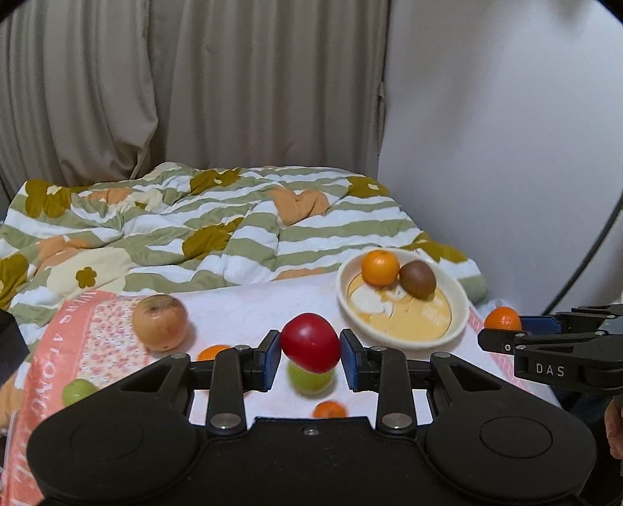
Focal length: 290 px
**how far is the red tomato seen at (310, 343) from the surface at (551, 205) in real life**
Close to 0.796 metres.

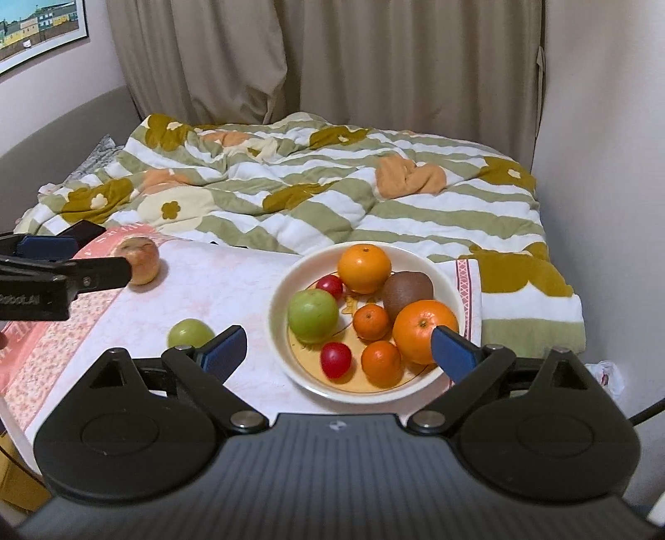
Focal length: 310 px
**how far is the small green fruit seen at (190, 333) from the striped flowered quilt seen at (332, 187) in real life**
Close to 0.606 metres.

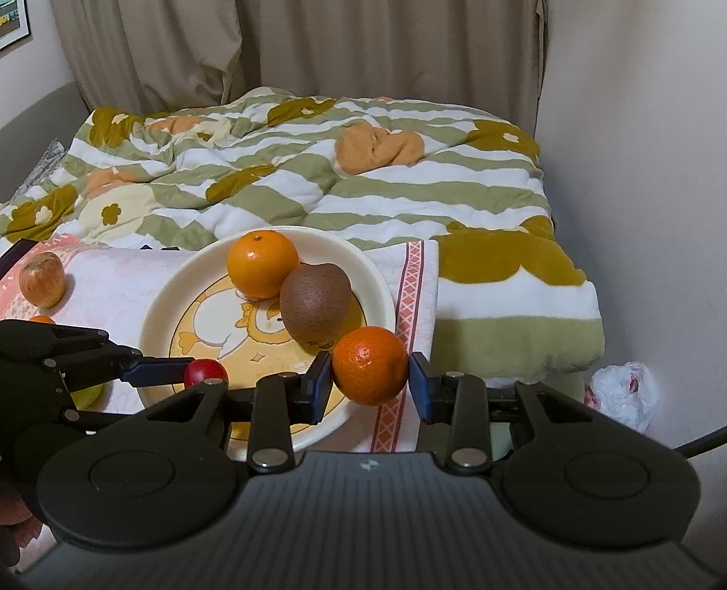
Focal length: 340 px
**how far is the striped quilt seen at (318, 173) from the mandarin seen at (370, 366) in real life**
Close to 0.644 metres.

